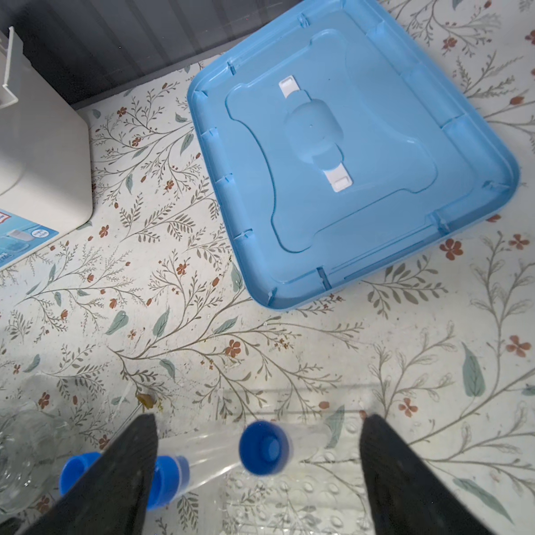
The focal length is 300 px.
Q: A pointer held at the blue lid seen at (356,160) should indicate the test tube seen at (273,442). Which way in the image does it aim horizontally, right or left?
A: Left.
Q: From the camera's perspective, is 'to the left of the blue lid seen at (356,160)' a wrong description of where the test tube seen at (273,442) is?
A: No.
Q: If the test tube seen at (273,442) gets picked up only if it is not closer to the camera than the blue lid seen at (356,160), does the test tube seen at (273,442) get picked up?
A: No.
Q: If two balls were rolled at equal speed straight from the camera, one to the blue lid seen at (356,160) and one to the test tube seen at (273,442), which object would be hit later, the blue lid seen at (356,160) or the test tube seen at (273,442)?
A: The blue lid.
